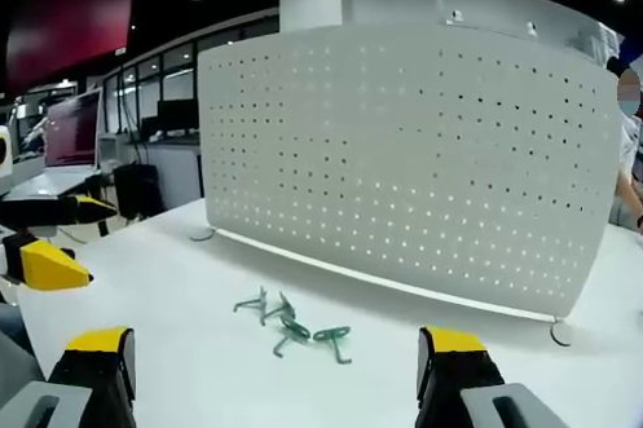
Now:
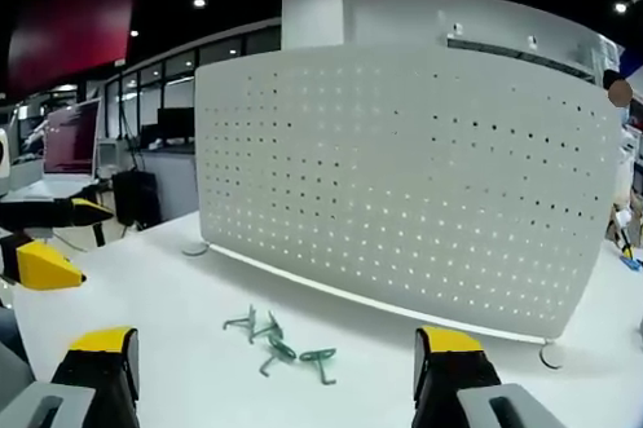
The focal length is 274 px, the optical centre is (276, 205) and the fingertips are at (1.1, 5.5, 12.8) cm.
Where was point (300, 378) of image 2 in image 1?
[314, 357]
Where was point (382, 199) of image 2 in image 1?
[390, 176]
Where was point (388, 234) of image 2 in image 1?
[398, 211]
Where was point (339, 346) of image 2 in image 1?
[352, 324]
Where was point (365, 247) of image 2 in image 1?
[375, 225]
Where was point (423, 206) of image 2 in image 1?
[432, 182]
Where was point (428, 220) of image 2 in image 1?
[437, 196]
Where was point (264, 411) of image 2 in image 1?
[278, 393]
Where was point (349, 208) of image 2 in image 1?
[358, 186]
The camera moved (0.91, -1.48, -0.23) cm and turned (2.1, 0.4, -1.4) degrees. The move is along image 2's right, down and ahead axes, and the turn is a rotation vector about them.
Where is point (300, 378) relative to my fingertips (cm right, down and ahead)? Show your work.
In image 1: (314, 357)
Lens distortion: too large to triangulate
Estimated depth ≈ 25.9 cm
Right of the camera ≈ 2.7 cm
Down from the camera ≈ 19.2 cm
From the fingertips = (right, down, depth) - fingertips = (2.7, 19.2, 25.9) - (1.1, 5.5, 12.8) = (1.6, 13.7, 13.1) cm
Would the fingertips close on that exact spot? no
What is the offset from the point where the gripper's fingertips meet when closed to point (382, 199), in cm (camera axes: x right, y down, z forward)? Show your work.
In image 1: (390, 176)
Lens distortion: too large to triangulate
Estimated depth ≈ 34.0 cm
Right of the camera ≈ 13.9 cm
Down from the camera ≈ -0.7 cm
From the fingertips = (right, down, depth) - fingertips = (13.9, -0.7, 34.0) - (1.1, 5.5, 12.8) = (12.8, -6.2, 21.2) cm
Would the fingertips close on that exact spot? no
